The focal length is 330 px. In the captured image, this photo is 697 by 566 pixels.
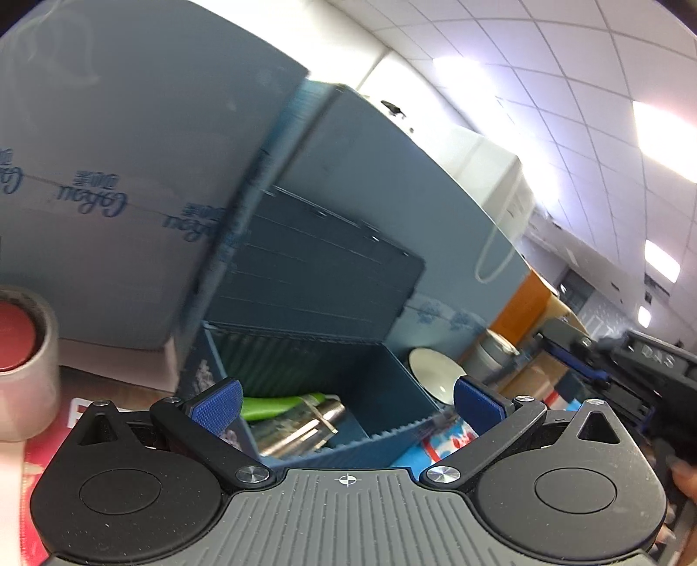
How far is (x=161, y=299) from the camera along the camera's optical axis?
9.26 inches

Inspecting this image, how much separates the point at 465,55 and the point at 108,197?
3.415 metres

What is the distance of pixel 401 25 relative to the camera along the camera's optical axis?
7.859 feet

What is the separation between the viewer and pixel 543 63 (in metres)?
1.659

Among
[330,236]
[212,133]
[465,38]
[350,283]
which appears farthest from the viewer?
[465,38]

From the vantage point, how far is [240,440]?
6.22 inches

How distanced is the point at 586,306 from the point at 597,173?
3.707m

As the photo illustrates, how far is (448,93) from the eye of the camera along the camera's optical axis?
3450mm

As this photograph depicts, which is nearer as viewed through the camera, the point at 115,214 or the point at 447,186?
the point at 115,214

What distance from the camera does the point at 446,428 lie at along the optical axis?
384 millimetres

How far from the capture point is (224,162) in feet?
0.642

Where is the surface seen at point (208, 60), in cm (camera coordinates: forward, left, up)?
(14.4, 8.6, 14.7)

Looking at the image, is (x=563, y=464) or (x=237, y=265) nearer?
(x=563, y=464)

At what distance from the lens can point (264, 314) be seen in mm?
229

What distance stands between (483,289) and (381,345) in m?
0.188

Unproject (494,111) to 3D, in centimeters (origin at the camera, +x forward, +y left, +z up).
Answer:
(314.3, -173.3, 227.4)

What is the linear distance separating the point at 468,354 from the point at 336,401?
1.086 ft

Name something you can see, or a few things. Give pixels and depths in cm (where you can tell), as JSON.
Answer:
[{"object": "green tube", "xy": [279, 403]}, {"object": "open blue storage box", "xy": [392, 436], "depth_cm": 23.1}, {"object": "metal cap", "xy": [305, 425], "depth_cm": 23.8}]
